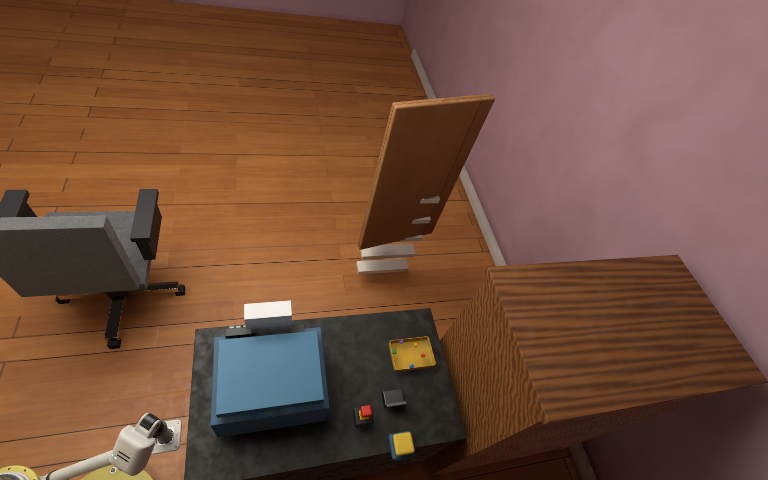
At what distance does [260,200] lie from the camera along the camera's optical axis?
3018mm

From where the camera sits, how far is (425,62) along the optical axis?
436.6 centimetres

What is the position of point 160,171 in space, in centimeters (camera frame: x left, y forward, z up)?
(163.7, 299.8, 50.2)

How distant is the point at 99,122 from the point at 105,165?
1.591ft

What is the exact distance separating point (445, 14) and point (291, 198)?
233.5 cm

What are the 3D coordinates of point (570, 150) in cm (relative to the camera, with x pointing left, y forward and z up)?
(-106.1, 232.9, 50.9)

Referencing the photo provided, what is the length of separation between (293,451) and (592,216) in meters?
1.837

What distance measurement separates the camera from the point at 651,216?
1851 mm

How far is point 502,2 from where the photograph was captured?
2.927 m

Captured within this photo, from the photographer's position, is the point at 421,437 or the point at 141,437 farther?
the point at 421,437

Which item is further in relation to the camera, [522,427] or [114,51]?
[114,51]

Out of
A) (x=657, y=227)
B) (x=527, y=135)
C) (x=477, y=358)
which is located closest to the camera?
(x=477, y=358)

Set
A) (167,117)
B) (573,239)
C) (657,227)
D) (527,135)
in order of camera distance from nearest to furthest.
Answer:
(657,227)
(573,239)
(527,135)
(167,117)

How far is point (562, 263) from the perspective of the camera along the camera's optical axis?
1.487 m

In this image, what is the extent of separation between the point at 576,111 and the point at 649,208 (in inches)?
28.24

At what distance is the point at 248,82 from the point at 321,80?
0.697 m

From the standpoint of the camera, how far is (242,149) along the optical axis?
3.290 m

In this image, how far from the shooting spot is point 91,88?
11.050 ft

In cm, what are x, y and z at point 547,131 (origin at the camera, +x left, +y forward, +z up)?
(-100.4, 251.3, 66.6)

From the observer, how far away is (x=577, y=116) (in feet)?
7.434

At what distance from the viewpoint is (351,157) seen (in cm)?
348.2

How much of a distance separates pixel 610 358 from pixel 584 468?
138.1 centimetres
